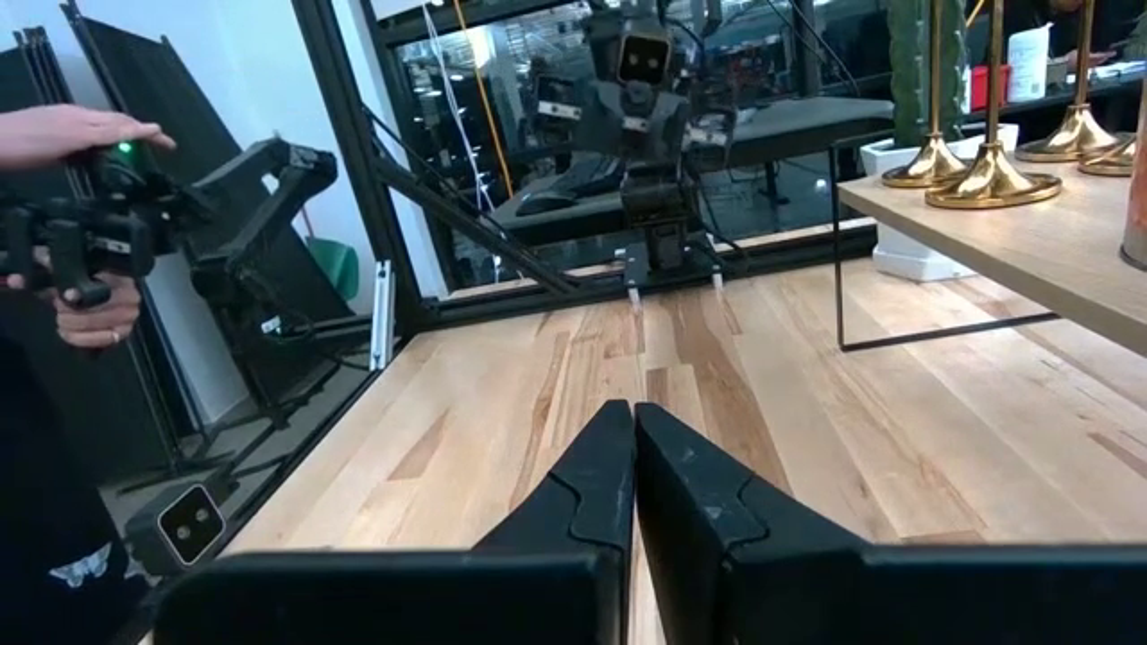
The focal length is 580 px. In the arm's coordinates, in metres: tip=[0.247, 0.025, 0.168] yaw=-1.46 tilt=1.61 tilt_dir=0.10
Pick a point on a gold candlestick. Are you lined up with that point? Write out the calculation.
Gold candlestick: at (997, 187)
Going straight down, the gripper lands: below the picture
Gap right in the picture ≈ 0.231 m
Gap up in the picture ≈ 0.249 m
Picture right, in the arm's axes = (cos(yaw), sin(yaw)) = (cos(-1.46), sin(-1.46)) = (0.111, -0.994)
Picture up, in the arm's axes = (-sin(yaw), cos(yaw)) = (0.994, 0.111)
Move = gap right × picture right + gap up × picture up = 0.231 × (0.111, -0.994) + 0.249 × (0.994, 0.111) = (0.273, -0.202) m
New position = tip + move = (0.247, 0.025) + (0.273, -0.202) = (0.520, -0.177) m
Distance to move = √(0.273² + (-0.202)²) = 0.340 m
Lined up (within 0.02 m)? 0.340 ≥ 0.02, so no
